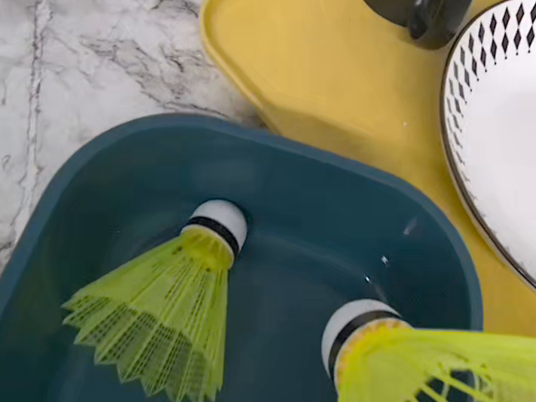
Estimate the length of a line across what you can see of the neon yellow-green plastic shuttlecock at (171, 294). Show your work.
Actual size: about 5.2 cm
Edge pixels: (143, 254), (222, 368)
Size in pixels = sqrt((222 - 143)^2 + (368 - 254)^2) = 139 px
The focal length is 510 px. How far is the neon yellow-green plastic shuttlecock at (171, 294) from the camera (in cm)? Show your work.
Depth = focal length * actual size / size in pixels = 510 * 5.2 / 139 = 19.1 cm
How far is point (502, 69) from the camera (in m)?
0.318
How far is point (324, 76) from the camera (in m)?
0.304
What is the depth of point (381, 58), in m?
0.321
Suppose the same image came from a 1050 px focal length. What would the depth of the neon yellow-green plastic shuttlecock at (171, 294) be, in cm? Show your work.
Depth = focal length * actual size / size in pixels = 1050 * 5.2 / 139 = 39.3 cm
